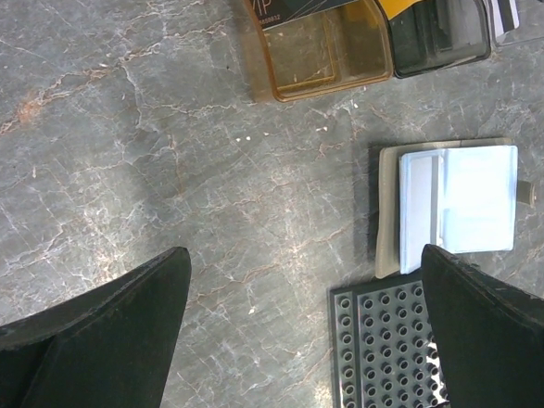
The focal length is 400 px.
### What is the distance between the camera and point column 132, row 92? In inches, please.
The distance between the lens and point column 132, row 92 is 10.5 in.

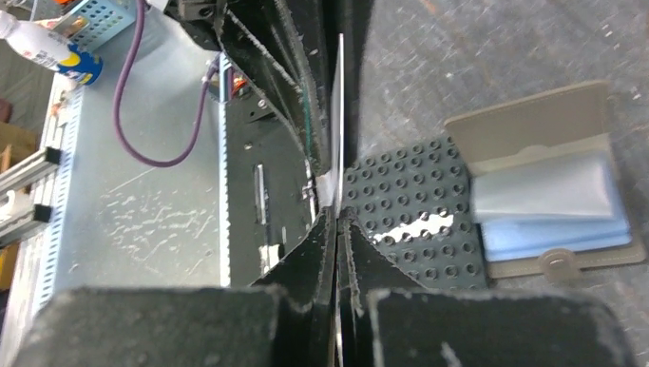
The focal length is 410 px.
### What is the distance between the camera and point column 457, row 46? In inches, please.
The distance between the lens and point column 457, row 46 is 15.4 in.

